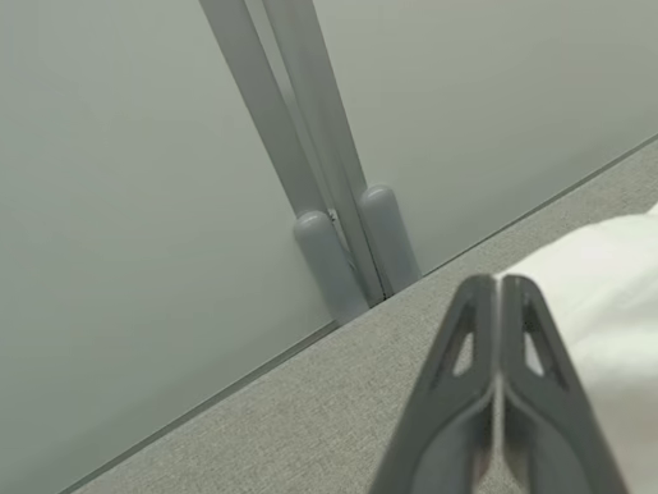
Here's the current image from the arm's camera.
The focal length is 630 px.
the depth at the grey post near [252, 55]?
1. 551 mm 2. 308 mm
1
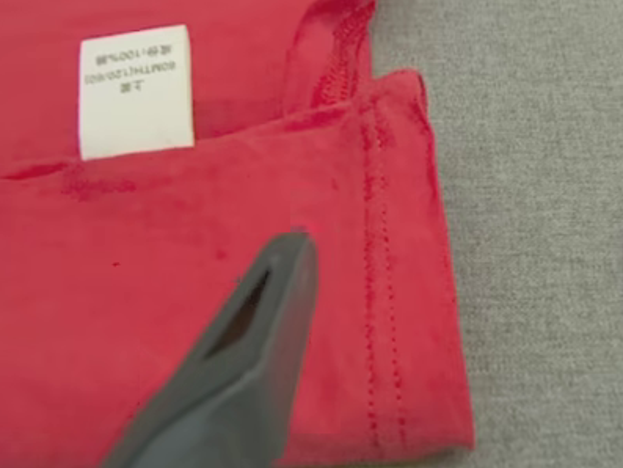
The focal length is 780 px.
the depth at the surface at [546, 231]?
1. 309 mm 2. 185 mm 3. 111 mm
2
